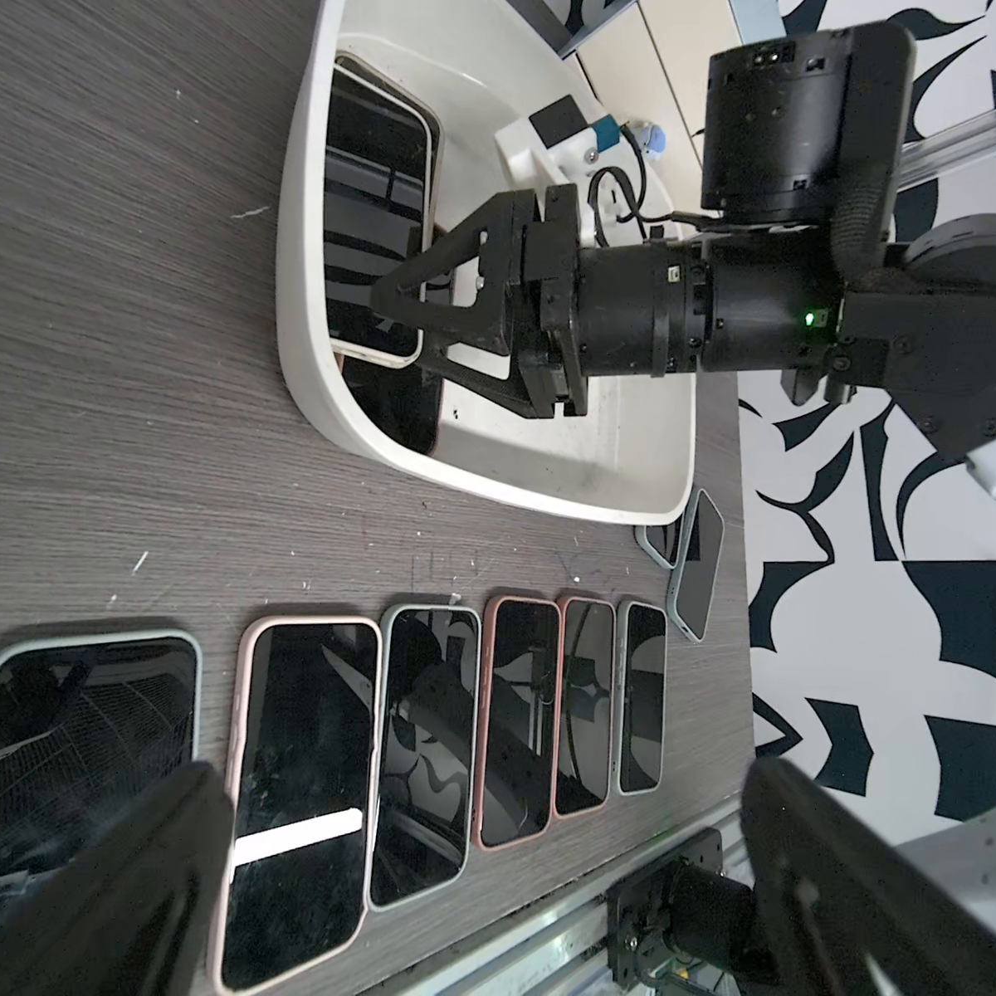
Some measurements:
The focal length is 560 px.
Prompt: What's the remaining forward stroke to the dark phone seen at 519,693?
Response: roughly 222 millimetres

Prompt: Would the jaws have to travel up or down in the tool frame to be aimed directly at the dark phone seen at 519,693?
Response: down

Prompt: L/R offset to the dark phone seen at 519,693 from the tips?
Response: right by 32 millimetres

